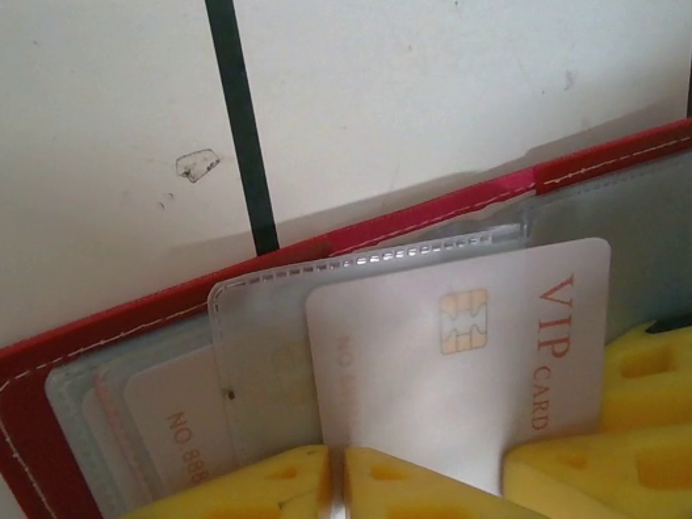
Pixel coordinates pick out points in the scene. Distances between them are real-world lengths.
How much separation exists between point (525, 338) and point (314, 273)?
41mm

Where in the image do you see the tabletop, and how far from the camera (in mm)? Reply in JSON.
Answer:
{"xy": [435, 66], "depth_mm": 90}

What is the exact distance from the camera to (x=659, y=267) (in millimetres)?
117

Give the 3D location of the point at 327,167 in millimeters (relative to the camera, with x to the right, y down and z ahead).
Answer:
(-3, -15, 86)

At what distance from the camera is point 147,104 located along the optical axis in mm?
73

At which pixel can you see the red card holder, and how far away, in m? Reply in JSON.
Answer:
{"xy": [4, 417], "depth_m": 0.071}

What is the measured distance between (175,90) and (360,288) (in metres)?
0.040

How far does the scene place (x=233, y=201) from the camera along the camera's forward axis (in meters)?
0.081

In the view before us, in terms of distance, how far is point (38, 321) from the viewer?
73mm

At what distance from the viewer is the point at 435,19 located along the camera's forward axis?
0.088 meters

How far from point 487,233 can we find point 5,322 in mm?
77

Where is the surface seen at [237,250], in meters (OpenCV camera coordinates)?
(-0.017, -0.001, 0.083)

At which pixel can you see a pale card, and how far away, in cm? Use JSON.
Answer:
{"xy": [176, 425], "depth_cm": 8.0}

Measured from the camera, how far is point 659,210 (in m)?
0.111

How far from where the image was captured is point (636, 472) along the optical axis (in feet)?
0.269

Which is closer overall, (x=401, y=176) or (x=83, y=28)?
(x=83, y=28)

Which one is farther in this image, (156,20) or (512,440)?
(512,440)

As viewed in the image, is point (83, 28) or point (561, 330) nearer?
point (83, 28)

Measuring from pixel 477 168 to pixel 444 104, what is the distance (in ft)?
0.045

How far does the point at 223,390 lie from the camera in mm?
81
